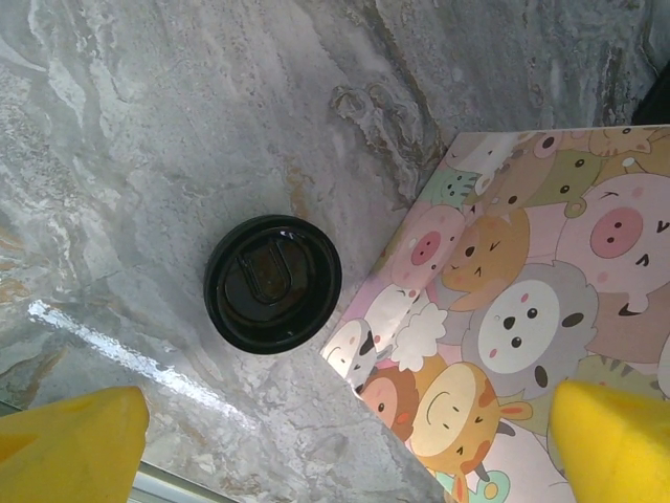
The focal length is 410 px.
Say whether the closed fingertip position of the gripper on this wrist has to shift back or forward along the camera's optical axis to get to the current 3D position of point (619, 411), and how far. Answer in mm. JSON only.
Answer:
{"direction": "back", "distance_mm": 19}

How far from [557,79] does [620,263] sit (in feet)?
0.83

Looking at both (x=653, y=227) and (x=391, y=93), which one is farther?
(x=391, y=93)

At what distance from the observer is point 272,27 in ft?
0.82

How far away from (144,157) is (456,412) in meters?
0.22

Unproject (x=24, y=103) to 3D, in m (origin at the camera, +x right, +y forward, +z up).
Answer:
(-0.160, 0.206, 0.075)

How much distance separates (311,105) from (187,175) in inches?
3.64

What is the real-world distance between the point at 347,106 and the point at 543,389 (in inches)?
8.27

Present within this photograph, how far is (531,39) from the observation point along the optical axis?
1.127ft

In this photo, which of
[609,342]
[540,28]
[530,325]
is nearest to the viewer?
[609,342]

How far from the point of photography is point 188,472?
29.7 centimetres

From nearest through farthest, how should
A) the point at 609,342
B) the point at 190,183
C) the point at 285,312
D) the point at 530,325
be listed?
the point at 609,342
the point at 530,325
the point at 190,183
the point at 285,312

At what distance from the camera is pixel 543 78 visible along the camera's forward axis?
0.36 metres

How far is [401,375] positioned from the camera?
0.25m

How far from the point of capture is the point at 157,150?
238 millimetres

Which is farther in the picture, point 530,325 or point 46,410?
point 530,325

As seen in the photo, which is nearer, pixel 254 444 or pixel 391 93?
pixel 391 93

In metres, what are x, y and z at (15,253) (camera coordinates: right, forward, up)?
(-0.175, 0.219, 0.000)

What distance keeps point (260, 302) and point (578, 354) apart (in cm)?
18.7

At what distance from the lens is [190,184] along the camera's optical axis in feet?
0.82

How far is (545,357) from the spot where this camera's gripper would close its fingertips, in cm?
13.5

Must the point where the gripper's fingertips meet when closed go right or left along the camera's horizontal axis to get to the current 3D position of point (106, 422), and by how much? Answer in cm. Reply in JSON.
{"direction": "left", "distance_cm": 4.7}

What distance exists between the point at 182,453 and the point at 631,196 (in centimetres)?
31.9

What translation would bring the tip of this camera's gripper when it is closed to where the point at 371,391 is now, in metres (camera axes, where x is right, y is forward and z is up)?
(0.019, 0.170, -0.054)

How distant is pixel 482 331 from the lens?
8.71 inches

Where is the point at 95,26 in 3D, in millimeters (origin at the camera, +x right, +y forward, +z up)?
(-127, 211, 117)

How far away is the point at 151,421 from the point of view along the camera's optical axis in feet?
0.90
